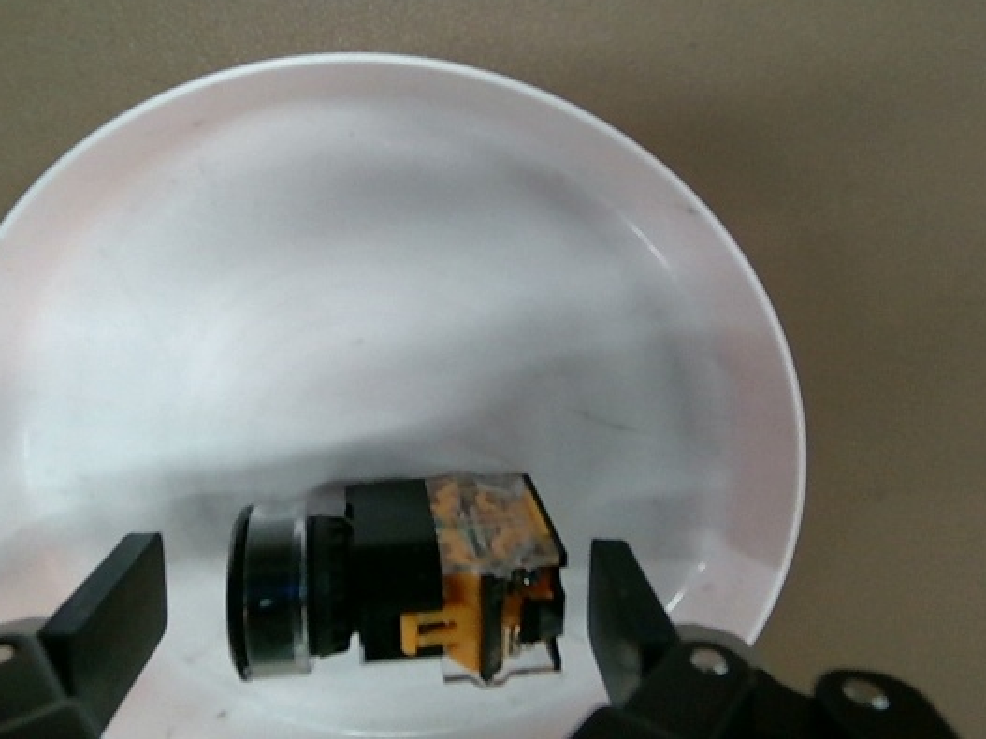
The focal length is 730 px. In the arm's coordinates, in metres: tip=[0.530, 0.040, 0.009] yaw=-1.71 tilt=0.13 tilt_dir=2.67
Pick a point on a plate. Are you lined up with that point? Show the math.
Plate: at (311, 272)
Going straight down, the gripper lands at: (383, 556)
Gap right in the picture ≈ -0.016 m
Gap up in the picture ≈ 0.063 m
Picture right, in the arm's axes = (cos(yaw), sin(yaw)) = (cos(-1.71), sin(-1.71)) = (-0.139, -0.990)
Picture up, in the arm's axes = (-sin(yaw), cos(yaw)) = (0.990, -0.139)
Move = gap right × picture right + gap up × picture up = -0.016 × (-0.139, -0.990) + 0.063 × (0.990, -0.139) = (0.065, 0.007) m
Target = tip + move = (0.530, 0.040) + (0.065, 0.007) = (0.595, 0.047) m
Distance to move = √(0.065² + 0.007²) = 0.065 m
Lined up (within 0.02 m)? 0.065 ≥ 0.02, so no
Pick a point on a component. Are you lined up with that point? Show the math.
Component: at (436, 565)
Going straight down, the gripper lands at: (383, 556)
Gap right in the picture ≈ 0.013 m
Gap up in the picture ≈ 0.011 m
Picture right, in the arm's axes = (cos(yaw), sin(yaw)) = (cos(-1.71), sin(-1.71)) = (-0.139, -0.990)
Picture up, in the arm's axes = (-sin(yaw), cos(yaw)) = (0.990, -0.139)
Move = gap right × picture right + gap up × picture up = 0.013 × (-0.139, -0.990) + 0.011 × (0.990, -0.139) = (0.009, -0.014) m
Target = tip + move = (0.530, 0.040) + (0.009, -0.014) = (0.539, 0.026) m
Distance to move = √(0.009² + (-0.014)²) = 0.017 m
Lined up (within 0.02 m)? 0.017 < 0.02, so yes
